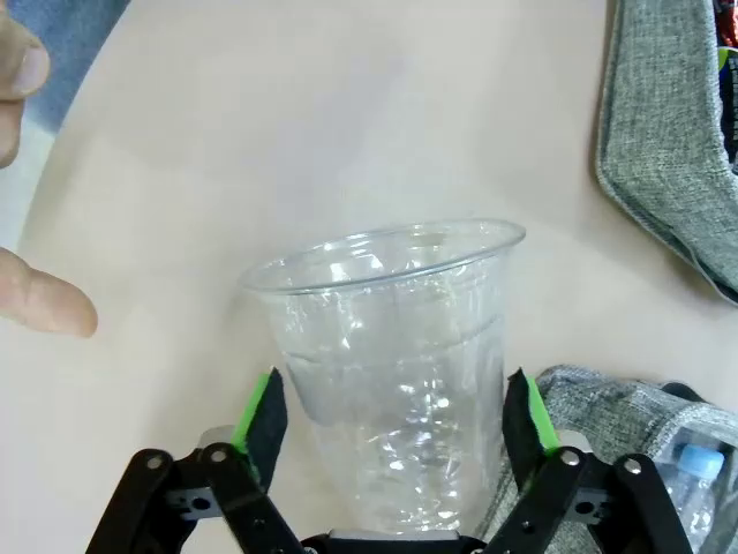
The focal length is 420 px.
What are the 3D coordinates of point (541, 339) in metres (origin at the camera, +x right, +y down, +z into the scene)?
(0.083, 0.028, 0.194)

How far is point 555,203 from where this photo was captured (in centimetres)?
19.3

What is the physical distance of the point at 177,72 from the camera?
15.6 centimetres

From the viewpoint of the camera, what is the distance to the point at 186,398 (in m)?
0.16

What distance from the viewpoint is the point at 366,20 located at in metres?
0.17

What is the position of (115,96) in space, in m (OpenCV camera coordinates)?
(-0.117, -0.085, 0.151)

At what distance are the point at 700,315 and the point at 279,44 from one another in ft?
0.98

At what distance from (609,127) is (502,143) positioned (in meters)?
0.07

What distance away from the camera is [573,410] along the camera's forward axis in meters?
0.16

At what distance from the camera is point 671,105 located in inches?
5.63

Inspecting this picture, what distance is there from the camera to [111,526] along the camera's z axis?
2.63 inches

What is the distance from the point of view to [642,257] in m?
0.21

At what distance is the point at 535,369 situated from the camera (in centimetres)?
19.4

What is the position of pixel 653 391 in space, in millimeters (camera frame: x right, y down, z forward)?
(117, 46, 144)

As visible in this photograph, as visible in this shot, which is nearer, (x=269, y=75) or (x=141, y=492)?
(x=141, y=492)

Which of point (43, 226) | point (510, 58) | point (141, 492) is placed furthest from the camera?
point (510, 58)

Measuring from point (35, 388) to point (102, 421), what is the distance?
0.133 ft

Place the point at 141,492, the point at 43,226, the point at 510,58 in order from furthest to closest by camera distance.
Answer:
the point at 510,58
the point at 43,226
the point at 141,492

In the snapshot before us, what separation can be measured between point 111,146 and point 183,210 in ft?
0.16

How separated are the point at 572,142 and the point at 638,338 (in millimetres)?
117

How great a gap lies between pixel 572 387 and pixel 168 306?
0.596 ft

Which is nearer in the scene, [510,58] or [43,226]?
[43,226]
